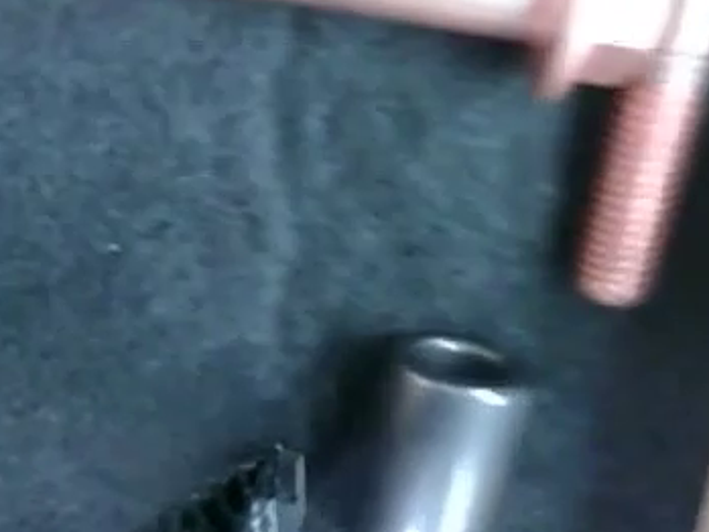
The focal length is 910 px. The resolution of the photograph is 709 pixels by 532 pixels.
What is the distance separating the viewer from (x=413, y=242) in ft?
0.385

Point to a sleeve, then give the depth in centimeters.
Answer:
[437,478], 11.4 centimeters

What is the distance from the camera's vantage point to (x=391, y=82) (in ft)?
0.362

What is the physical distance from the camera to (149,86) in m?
0.109

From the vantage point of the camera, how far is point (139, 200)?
11.3 cm

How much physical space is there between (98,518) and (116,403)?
0.019 meters

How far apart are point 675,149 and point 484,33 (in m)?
0.026

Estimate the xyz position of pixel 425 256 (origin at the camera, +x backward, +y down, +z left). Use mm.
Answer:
(-118, -1, -9)

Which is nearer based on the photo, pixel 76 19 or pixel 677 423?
pixel 76 19

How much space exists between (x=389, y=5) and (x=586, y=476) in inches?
2.91

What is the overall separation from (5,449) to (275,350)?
3.9cm

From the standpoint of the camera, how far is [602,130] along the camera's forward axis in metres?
0.114

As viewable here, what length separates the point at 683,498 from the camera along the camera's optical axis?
135 mm

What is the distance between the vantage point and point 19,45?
0.348ft

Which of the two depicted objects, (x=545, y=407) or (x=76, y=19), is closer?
(x=76, y=19)

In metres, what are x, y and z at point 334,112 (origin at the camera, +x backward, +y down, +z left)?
(-0.111, -0.018, 0.002)

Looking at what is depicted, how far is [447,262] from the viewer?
4.67 inches
